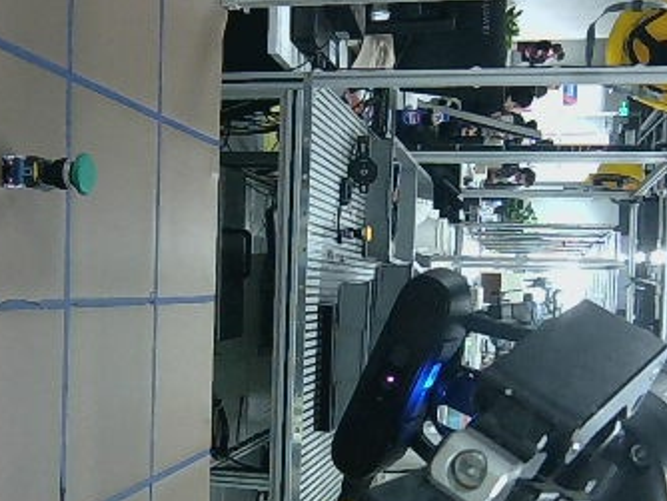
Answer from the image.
Q: Of the spot at (478, 442) and the spot at (186, 230), which sits deeper in the scene?
A: spot at (186, 230)
Q: Of the spot at (114, 438) and the spot at (350, 434), which sits deeper in the scene?
A: spot at (114, 438)
Q: Of the spot at (628, 396) and the spot at (88, 444), which sits deeper in the scene?
A: spot at (88, 444)
